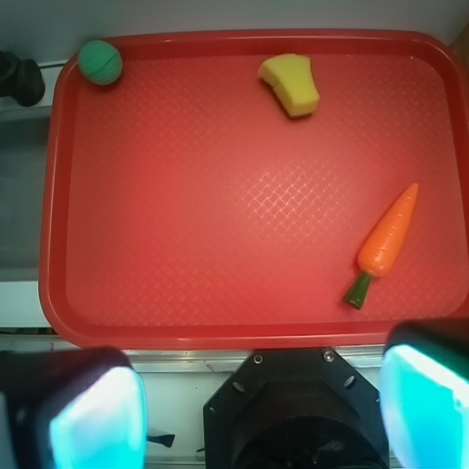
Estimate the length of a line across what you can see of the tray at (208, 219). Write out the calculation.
Physical span ≈ 30.4 cm
Edges: (264, 32), (269, 347)
Span in pixels = √((269 − 264)² + (347 − 32)²) = 315 px
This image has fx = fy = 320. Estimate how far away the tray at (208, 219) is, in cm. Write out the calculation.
Distance = focal length × physical span ÷ span in pixels = 320 × 30.4 ÷ 315 = 30.9 cm
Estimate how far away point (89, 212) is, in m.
0.304
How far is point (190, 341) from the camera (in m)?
0.274
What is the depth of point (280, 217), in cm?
30.4
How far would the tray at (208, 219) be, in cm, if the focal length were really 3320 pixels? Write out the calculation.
Distance = focal length × physical span ÷ span in pixels = 3320 × 30.4 ÷ 315 = 320.4 cm
